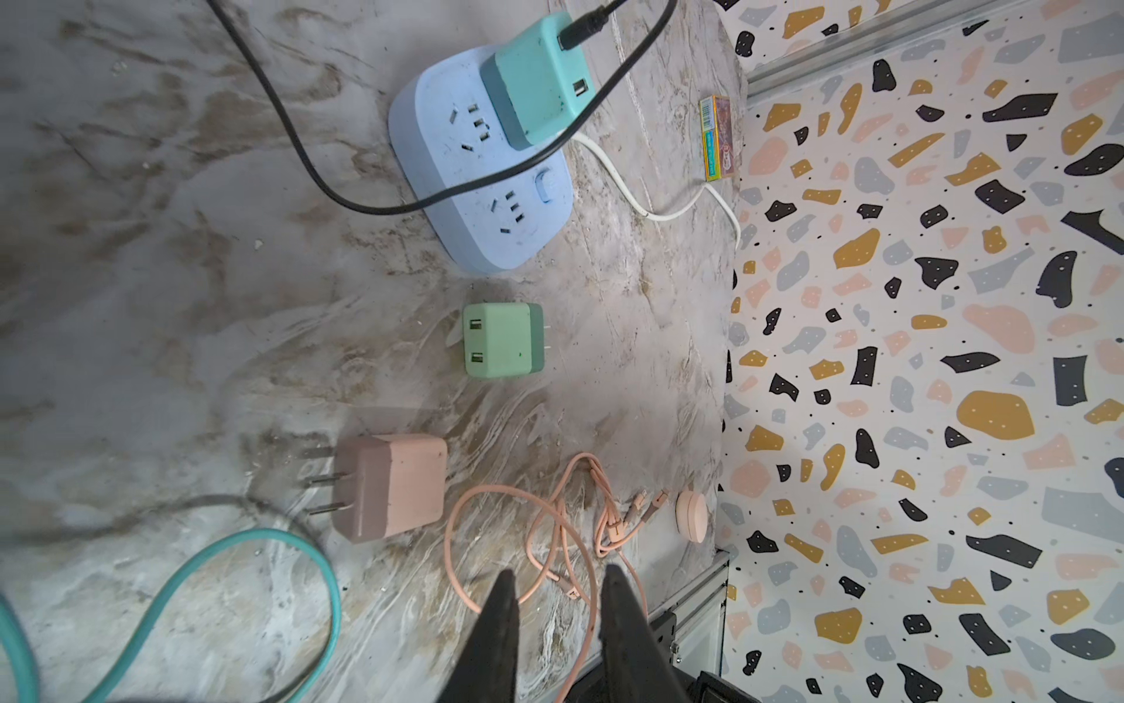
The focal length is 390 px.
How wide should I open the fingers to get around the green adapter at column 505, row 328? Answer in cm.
Around 4.8 cm
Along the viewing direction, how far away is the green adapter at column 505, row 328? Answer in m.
Around 0.226 m
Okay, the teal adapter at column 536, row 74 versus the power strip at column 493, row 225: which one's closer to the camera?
The teal adapter
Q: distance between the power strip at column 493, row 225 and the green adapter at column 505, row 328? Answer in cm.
Around 5.3 cm
